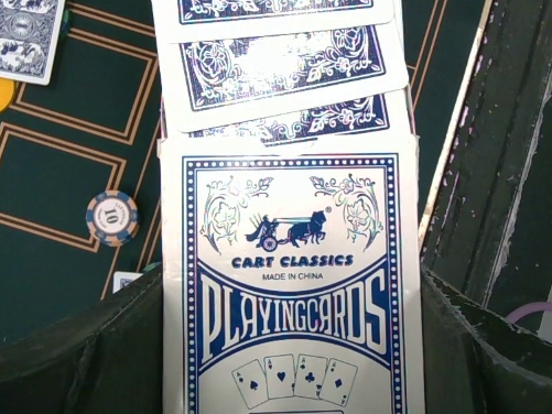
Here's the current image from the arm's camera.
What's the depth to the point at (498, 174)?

Roughly 0.377 metres from the viewpoint.

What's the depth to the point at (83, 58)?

Roughly 0.402 metres from the viewpoint.

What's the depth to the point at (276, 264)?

Roughly 0.117 metres from the viewpoint.

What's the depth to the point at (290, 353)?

Roughly 0.116 metres from the viewpoint.

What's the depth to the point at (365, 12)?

Roughly 0.124 metres from the viewpoint.

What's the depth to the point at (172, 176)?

Roughly 0.120 metres from the viewpoint.

